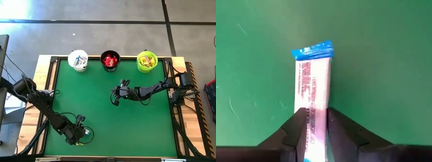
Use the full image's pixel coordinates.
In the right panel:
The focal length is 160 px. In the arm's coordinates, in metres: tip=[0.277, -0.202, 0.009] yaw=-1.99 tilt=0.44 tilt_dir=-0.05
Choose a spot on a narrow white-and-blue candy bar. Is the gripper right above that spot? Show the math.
Narrow white-and-blue candy bar: pixel (312, 91)
Going straight down, the gripper lands at: (318, 115)
Gap right in the image ≈ -0.004 m
Gap up in the image ≈ 0.016 m
Image right, in the arm's axes = (cos(yaw), sin(yaw)) = (cos(-1.99), sin(-1.99)) = (-0.407, -0.913)
Image up, in the arm's axes = (-sin(yaw), cos(yaw)) = (0.913, -0.407)
Move = gap right × image right + gap up × image up = -0.004 × (-0.407, -0.913) + 0.016 × (0.913, -0.407) = (0.016, -0.003) m
New position = tip + move = (0.277, -0.202) + (0.016, -0.003) = (0.293, -0.205) m
Distance to move = √(0.016² + (-0.003)²) = 0.016 m
Lined up (within 0.02 m)? 0.016 < 0.02, so yes
